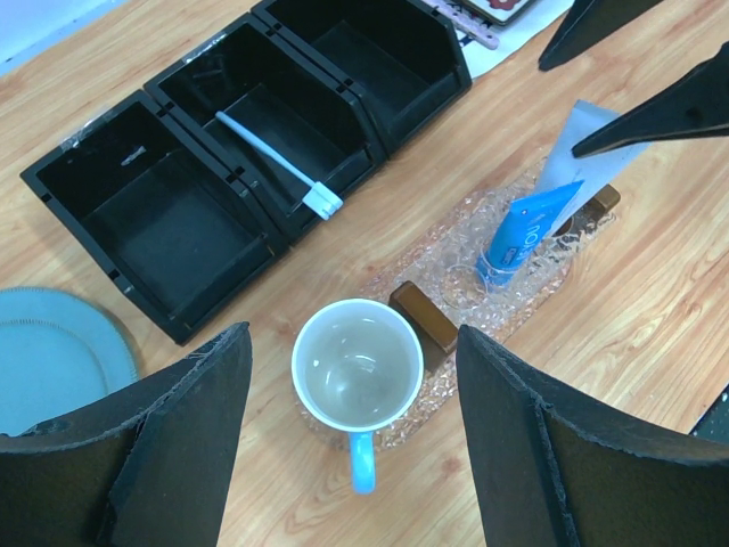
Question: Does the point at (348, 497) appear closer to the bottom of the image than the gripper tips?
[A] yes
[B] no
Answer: [A] yes

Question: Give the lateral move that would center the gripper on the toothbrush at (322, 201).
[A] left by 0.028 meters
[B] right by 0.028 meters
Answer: [A] left by 0.028 meters

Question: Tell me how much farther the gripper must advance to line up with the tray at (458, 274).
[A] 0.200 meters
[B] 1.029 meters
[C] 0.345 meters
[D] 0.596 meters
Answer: [A] 0.200 meters

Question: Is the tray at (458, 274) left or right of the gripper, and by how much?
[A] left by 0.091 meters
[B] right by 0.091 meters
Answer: [B] right by 0.091 meters

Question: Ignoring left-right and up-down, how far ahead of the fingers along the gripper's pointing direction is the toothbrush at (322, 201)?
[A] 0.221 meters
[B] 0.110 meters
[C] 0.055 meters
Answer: [A] 0.221 meters

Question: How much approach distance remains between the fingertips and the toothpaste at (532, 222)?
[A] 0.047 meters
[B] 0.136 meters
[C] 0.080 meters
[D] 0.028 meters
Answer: [B] 0.136 meters

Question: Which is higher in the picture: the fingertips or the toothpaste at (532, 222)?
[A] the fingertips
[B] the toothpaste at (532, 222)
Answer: [B] the toothpaste at (532, 222)

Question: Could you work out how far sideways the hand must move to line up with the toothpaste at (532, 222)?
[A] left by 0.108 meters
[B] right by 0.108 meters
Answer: [B] right by 0.108 meters

